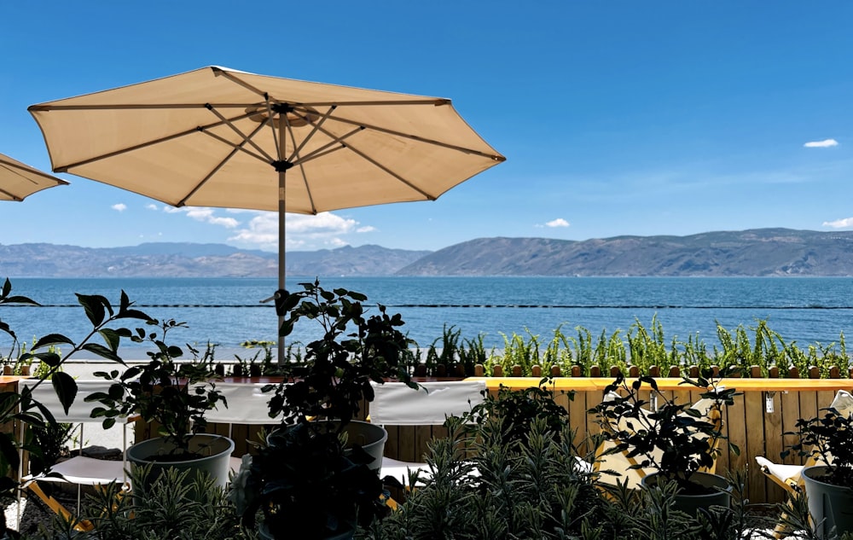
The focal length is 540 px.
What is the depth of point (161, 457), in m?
1.823
